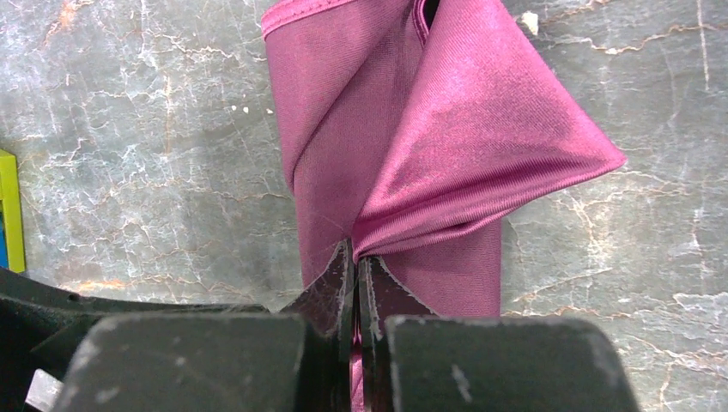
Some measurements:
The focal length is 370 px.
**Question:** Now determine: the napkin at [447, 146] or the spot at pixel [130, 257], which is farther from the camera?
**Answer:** When the napkin at [447, 146] and the spot at pixel [130, 257] are compared by camera distance, the farther is the spot at pixel [130, 257].

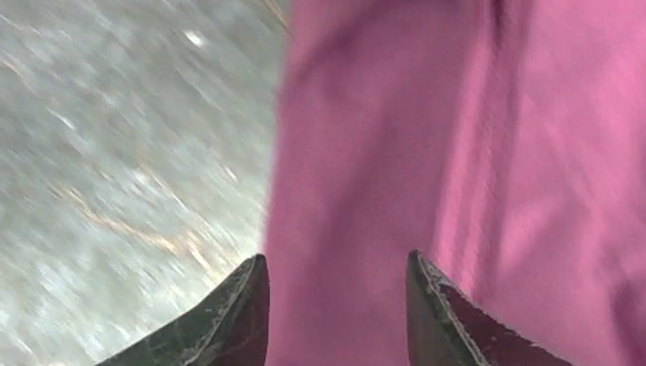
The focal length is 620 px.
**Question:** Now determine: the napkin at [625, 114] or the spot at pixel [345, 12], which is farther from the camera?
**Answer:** When the napkin at [625, 114] and the spot at pixel [345, 12] are compared by camera distance, the farther is the spot at pixel [345, 12].

